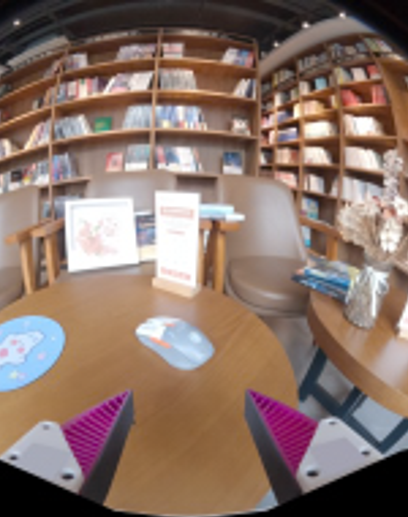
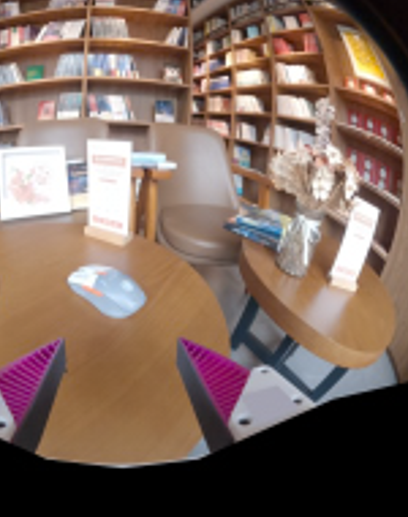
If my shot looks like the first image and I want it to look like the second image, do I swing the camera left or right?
right
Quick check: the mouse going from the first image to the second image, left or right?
left
